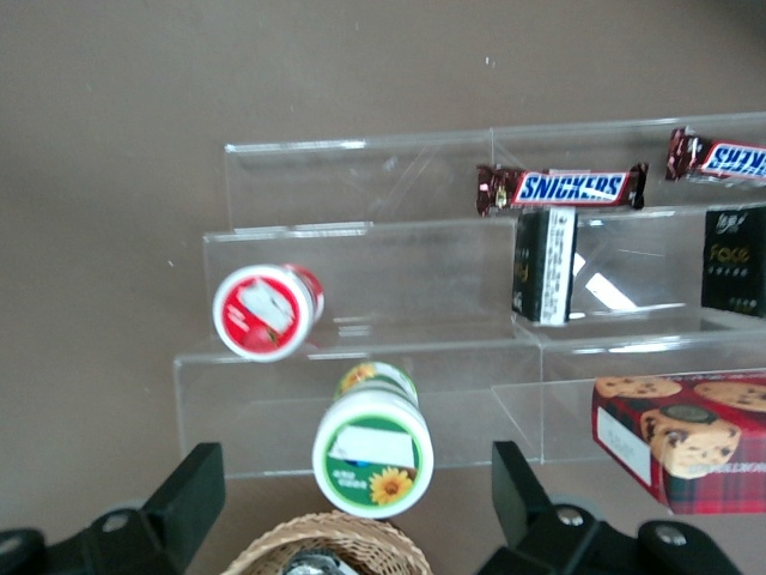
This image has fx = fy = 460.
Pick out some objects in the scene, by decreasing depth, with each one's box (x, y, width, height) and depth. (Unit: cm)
wicker basket: [221, 512, 211, 63]; 41.1 cm
Snickers bar: [476, 163, 173, 53]; 38.7 cm
Snickers bar: [665, 127, 101, 59]; 38.3 cm
clear acrylic display stand: [175, 114, 591, 363]; 35.1 cm
small black box: [701, 205, 65, 112]; 31.4 cm
small black box: [512, 207, 65, 119]; 28.9 cm
red white round container: [213, 265, 111, 98]; 26.3 cm
red cookie box: [592, 370, 174, 144]; 20.9 cm
green white round container: [312, 362, 122, 157]; 20.4 cm

